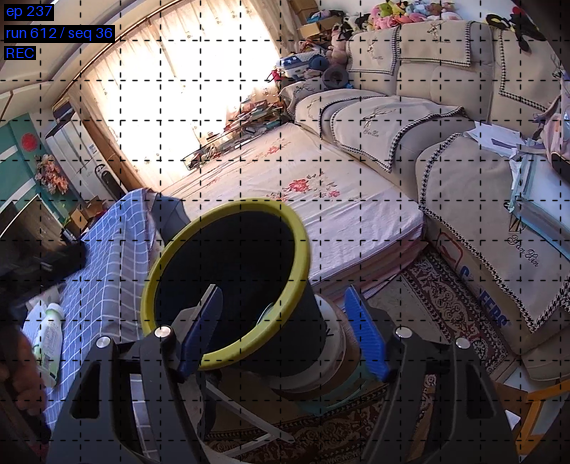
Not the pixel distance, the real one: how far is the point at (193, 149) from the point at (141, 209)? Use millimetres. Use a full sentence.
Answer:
From the point at (193, 149) to the point at (141, 209) it is 2416 millimeters.
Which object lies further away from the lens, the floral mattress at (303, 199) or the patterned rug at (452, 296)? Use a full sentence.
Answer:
Looking at the floral mattress at (303, 199) and the patterned rug at (452, 296), the one further back is the floral mattress.
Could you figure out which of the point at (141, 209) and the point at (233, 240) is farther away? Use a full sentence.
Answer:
Comparing the point at (233, 240) and the point at (141, 209), the more distant object is the point at (141, 209).
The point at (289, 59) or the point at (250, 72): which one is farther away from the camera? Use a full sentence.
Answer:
Given the point at (289, 59) and the point at (250, 72), the farther one from the lens is the point at (250, 72).
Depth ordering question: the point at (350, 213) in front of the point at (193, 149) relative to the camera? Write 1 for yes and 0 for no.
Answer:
1
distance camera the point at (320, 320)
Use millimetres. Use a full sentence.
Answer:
The camera sees the point at (320, 320) at a depth of 321 millimeters.
